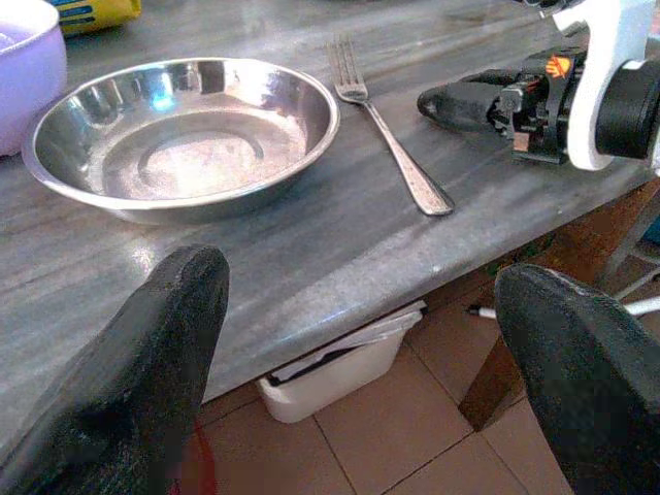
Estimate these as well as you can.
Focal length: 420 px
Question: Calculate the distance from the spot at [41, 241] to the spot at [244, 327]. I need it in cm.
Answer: about 11.2 cm

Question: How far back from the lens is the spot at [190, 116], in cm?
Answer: about 26.8 cm

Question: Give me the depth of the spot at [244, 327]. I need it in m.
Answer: about 0.167 m

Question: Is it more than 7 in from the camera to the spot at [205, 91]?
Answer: yep

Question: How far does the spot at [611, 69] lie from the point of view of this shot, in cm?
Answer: about 19.2 cm

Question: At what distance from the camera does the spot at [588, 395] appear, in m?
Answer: about 0.069 m

